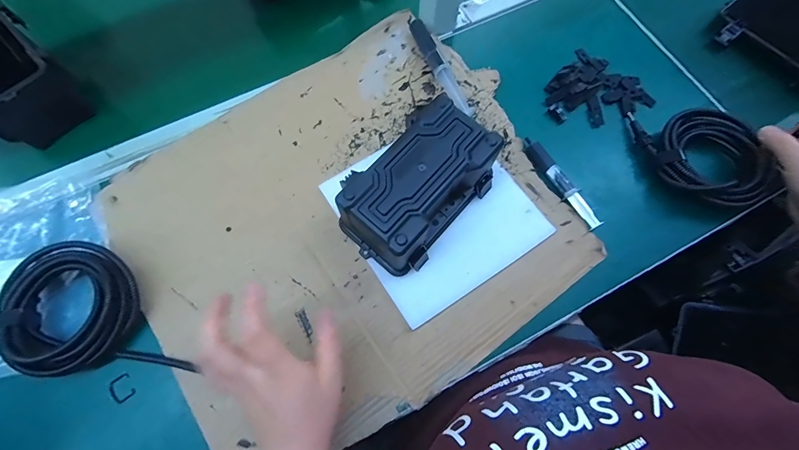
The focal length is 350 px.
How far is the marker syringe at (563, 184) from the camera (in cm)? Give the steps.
Edge pixels: (524, 140), (597, 227)
Physical size ≈ 13.8 cm
Apparent size = √((597 − 524)² + (227 − 140)²) = 114 px
Depth = focal length × physical size / apparent size = 350 × 13.8 / 114 = 42.4 cm
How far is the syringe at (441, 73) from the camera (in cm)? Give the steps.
Edge pixels: (412, 19), (468, 115)
Physical size ≈ 14.6 cm
Apparent size = √((468 − 412)² + (115 − 19)²) = 111 px
Depth = focal length × physical size / apparent size = 350 × 14.6 / 111 = 46.0 cm
